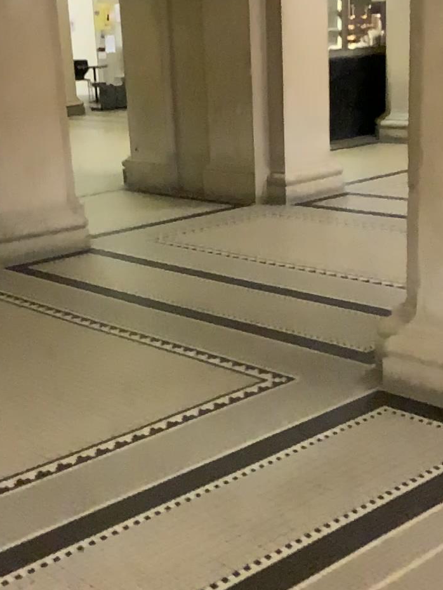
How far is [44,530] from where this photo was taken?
2891mm

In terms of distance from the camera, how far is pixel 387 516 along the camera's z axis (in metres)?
2.88

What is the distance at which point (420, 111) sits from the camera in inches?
142

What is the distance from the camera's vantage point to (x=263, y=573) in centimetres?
259

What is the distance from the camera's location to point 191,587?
2555 millimetres

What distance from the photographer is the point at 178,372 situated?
163 inches

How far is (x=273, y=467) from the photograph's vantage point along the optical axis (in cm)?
325

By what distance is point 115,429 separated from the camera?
3595 millimetres
